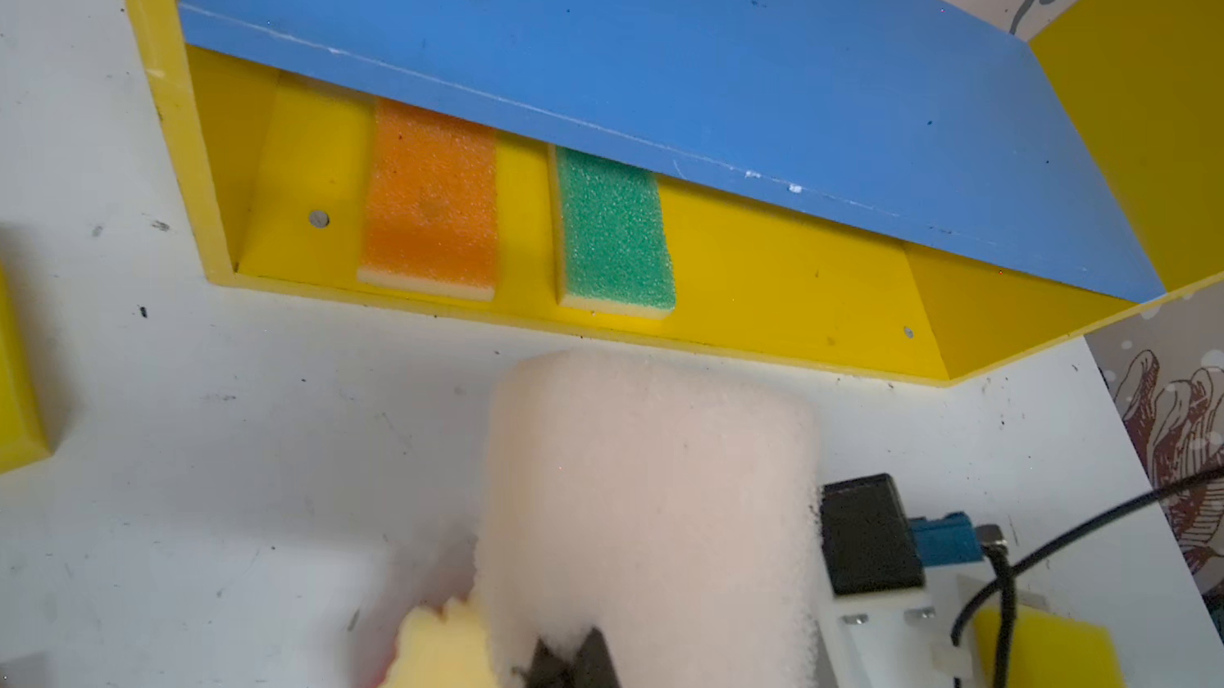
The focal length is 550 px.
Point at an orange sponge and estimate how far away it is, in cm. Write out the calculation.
Pixel: (430, 238)
Edge pixels: (368, 193), (495, 207)
Size in pixels = √((495 - 368)² + (207 - 193)²) = 128 px
Actual size ≈ 6.4 cm
Distance = focal length · actual size / size in pixels = 550 · 6.4 / 128 = 27.5 cm
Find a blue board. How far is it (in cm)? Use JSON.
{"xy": [583, 3], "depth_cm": 21.6}
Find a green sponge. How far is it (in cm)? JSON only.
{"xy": [616, 269], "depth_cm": 31.8}
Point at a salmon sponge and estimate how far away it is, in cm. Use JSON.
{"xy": [648, 531], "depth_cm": 10.2}
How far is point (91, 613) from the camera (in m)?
0.199
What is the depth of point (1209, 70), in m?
0.314
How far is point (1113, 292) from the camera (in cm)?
31.5
